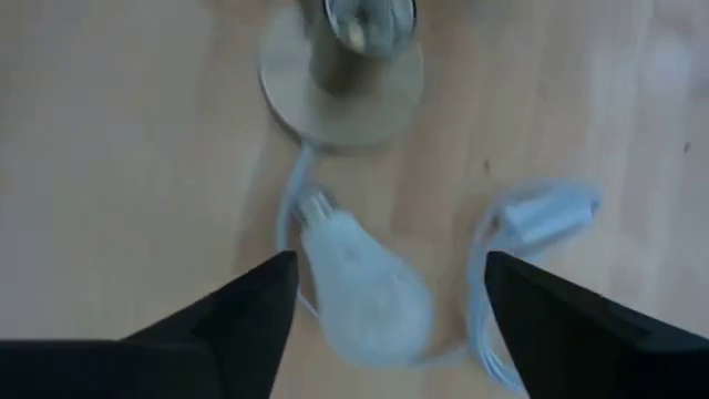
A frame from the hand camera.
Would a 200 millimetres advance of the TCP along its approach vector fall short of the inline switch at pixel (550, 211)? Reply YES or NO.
NO
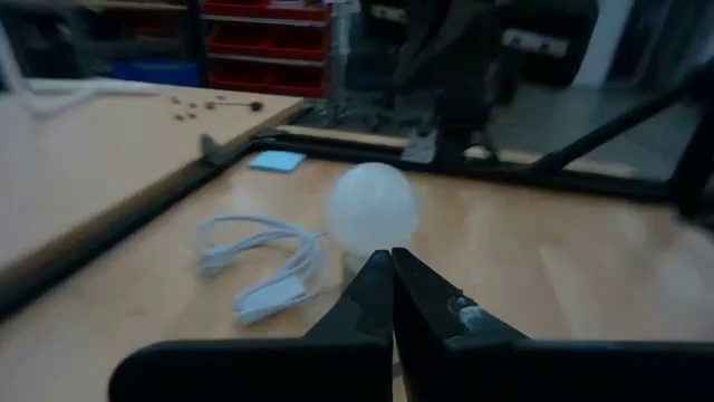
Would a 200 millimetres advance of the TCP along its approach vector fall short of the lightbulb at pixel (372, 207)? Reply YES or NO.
NO
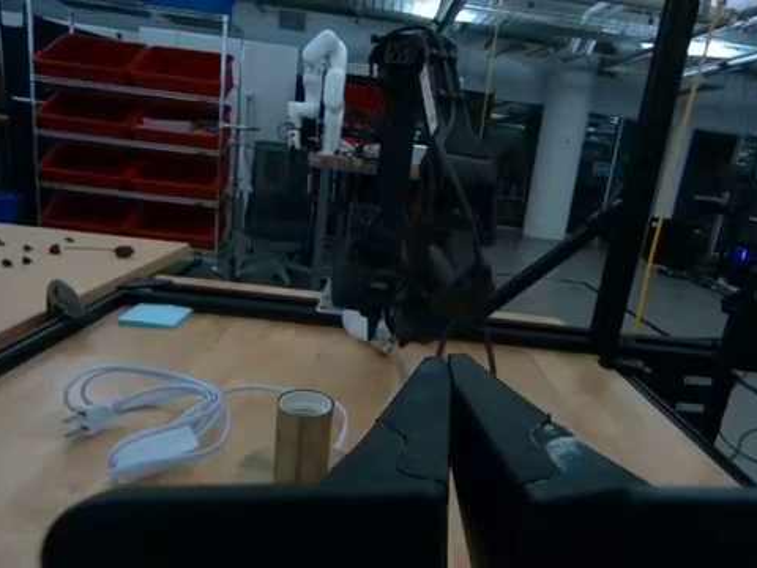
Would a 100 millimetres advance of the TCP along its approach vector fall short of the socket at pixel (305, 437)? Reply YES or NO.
YES
